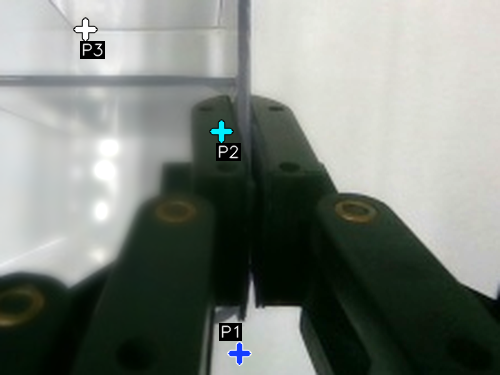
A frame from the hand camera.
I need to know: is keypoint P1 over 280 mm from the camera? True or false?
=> False.
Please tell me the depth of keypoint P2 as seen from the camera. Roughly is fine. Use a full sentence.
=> The estimated depth of keypoint P2 from the camera is 97 mm.
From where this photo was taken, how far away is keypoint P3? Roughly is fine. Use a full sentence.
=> From where the picture was taken, keypoint P3 is about 219 mm away.
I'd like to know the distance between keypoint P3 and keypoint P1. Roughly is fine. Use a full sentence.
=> Taking depth into account, keypoint P3 and keypoint P1 are 165 mm apart.
